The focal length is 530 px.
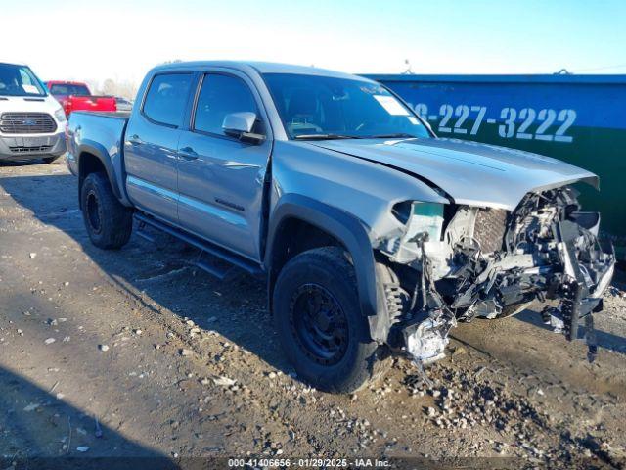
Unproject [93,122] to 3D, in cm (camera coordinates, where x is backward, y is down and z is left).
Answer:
(-578, -122, 239)

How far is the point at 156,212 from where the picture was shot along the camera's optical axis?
4977mm

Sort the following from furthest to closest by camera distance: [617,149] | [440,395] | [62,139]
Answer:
[62,139]
[617,149]
[440,395]

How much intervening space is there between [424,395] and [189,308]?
2.10 m

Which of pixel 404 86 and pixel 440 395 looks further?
pixel 404 86

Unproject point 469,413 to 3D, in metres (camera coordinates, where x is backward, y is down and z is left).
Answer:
(-3.12, 1.05, -0.92)

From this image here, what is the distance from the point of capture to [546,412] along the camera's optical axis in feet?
10.4

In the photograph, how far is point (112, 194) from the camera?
570cm

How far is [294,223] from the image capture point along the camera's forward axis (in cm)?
344

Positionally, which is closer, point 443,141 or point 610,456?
point 610,456

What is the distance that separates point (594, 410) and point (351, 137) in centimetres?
234

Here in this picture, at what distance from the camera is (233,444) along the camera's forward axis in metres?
2.80

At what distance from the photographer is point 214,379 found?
3.37 meters

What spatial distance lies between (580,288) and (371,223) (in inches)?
48.7

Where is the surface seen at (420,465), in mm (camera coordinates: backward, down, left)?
(-2688, 1167, -543)

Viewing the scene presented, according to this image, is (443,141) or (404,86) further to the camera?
(404,86)

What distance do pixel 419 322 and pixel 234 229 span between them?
65.7 inches

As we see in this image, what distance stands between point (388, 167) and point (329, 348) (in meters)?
1.17

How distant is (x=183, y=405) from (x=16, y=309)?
2.07 m

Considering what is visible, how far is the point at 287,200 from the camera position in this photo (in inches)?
128

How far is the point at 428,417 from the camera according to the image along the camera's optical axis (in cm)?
307

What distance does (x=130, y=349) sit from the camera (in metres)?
3.75

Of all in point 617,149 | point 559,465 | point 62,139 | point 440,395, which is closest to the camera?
point 559,465
